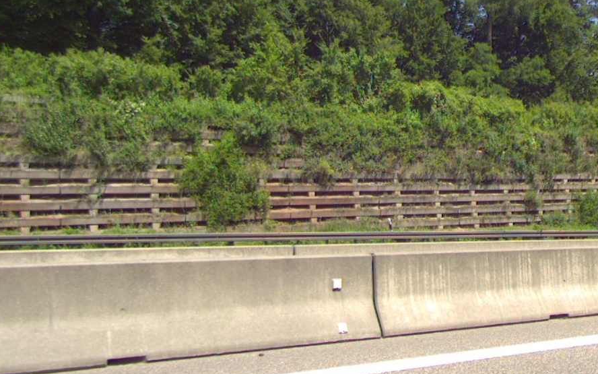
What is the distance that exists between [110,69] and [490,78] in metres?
38.6

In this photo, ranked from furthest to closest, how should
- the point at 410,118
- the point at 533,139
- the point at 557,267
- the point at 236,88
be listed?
the point at 533,139
the point at 410,118
the point at 236,88
the point at 557,267

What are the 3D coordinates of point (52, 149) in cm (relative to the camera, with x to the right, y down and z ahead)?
(-955, -140, 2755)

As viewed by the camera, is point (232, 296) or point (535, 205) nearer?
point (232, 296)

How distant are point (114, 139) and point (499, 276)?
2370cm

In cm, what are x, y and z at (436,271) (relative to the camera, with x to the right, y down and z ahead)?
(151, 90, 714)

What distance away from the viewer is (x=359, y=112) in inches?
1320

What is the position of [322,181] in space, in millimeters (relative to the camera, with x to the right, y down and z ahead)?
(1224, -239, 31967)

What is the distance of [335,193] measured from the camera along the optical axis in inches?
1264

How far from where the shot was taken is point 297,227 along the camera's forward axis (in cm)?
2669

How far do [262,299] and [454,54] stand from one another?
5931cm

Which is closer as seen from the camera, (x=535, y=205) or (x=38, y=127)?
(x=38, y=127)

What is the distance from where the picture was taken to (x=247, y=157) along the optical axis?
3099 centimetres

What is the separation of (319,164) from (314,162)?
1.28 feet

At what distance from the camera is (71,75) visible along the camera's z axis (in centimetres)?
2951

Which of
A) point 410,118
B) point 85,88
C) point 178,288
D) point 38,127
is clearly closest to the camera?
point 178,288

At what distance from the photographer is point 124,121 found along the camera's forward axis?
29.0 meters

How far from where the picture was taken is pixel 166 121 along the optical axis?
29778mm

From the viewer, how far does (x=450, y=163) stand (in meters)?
35.1

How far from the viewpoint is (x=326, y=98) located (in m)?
33.6

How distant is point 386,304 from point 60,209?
23070mm

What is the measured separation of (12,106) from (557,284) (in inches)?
976

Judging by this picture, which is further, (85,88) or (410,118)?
(410,118)
